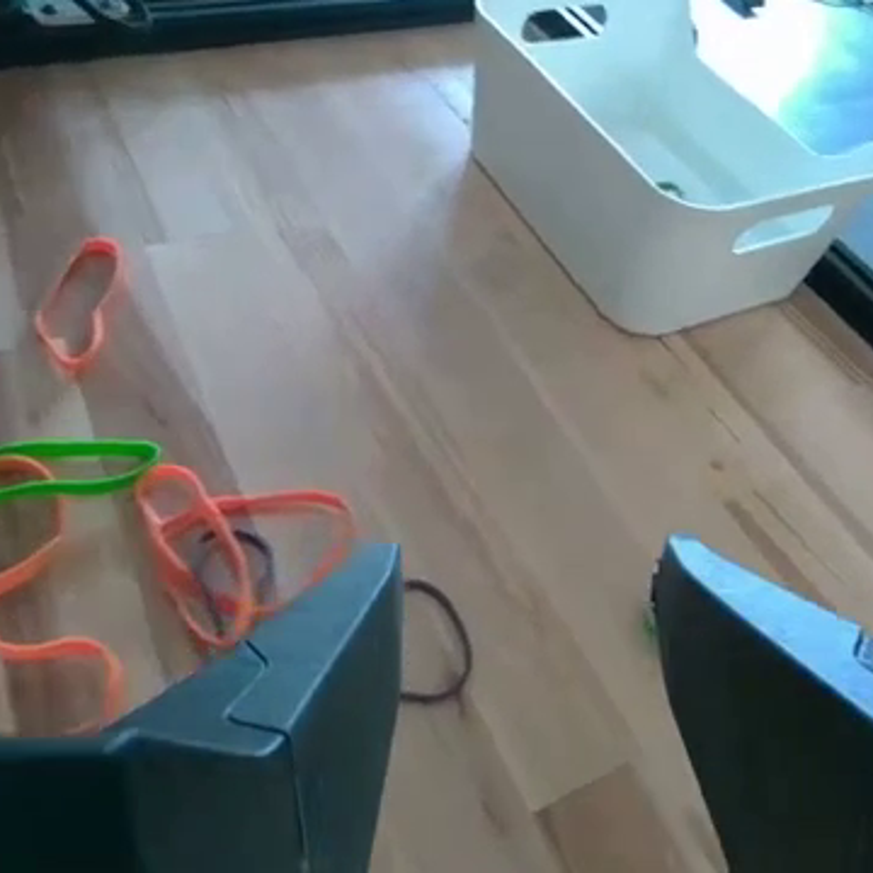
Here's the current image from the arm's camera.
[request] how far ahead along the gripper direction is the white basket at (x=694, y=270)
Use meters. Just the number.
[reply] 0.255
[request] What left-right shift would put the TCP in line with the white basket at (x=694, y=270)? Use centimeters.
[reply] right: 9.1
